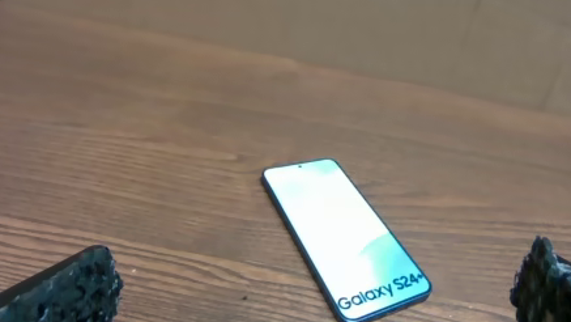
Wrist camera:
how far is the hand from the phone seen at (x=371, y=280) at the finger tips
Answer: The fingertips are 214mm from the phone.
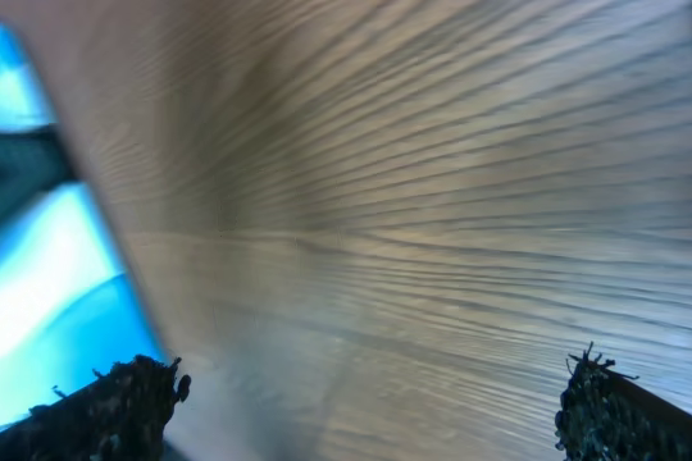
how far is the hand from the phone at the finger tips
Answer: The fingertips are 132mm from the phone.
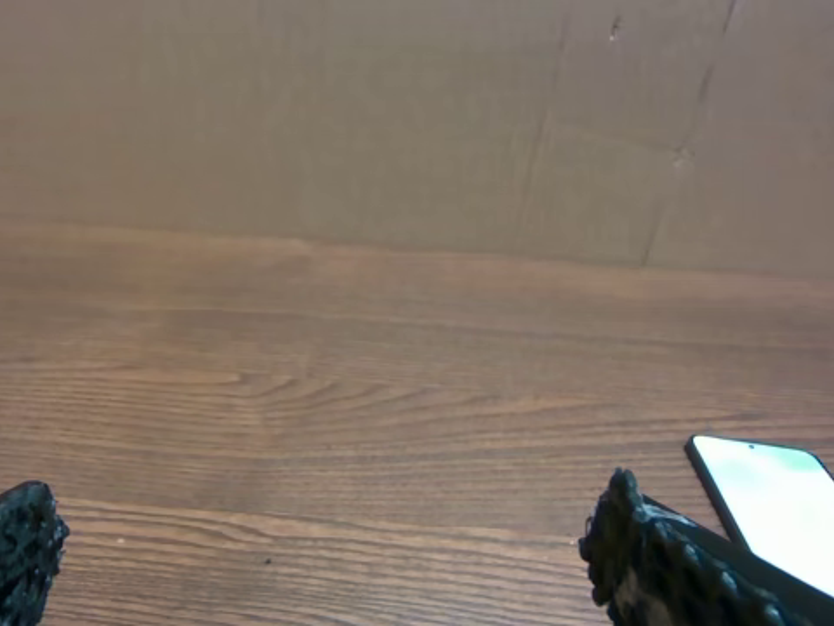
how far is the hand from the phone at the finger tips
Answer: The fingertips are 338mm from the phone.
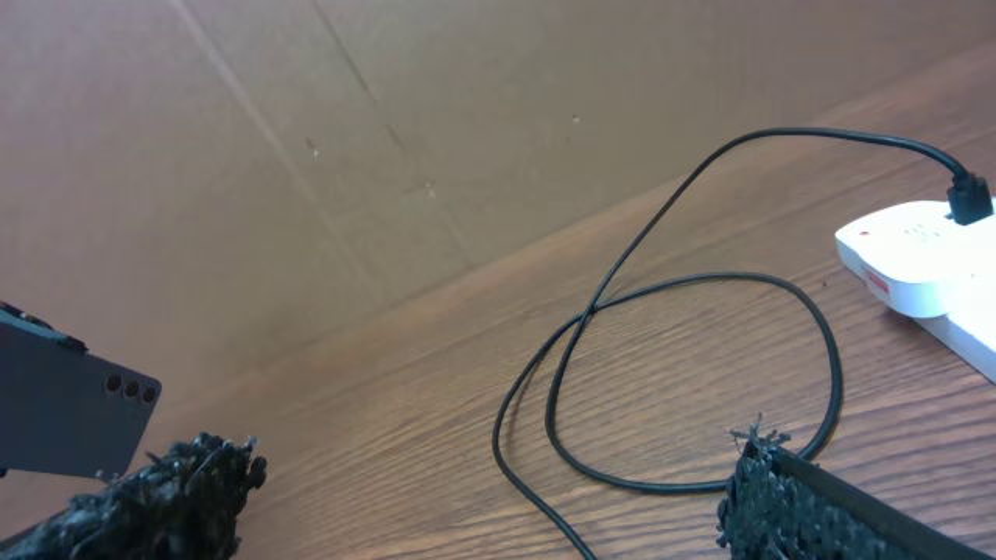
how far is the hand from the plug at the finger tips
Answer: The fingertips are 276mm from the plug.
